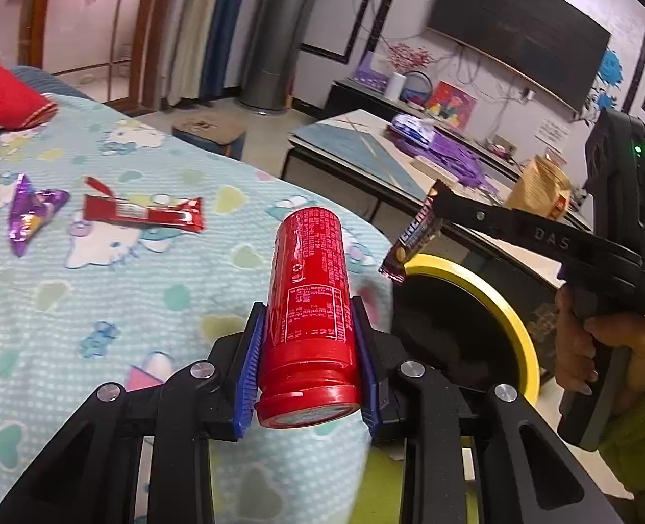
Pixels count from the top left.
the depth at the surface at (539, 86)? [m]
1.50

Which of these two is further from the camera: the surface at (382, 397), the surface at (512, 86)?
surface at (512, 86)

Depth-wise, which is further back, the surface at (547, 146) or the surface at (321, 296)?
surface at (547, 146)

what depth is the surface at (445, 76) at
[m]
1.82

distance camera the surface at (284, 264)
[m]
0.12

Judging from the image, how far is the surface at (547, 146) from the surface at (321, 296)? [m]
2.43

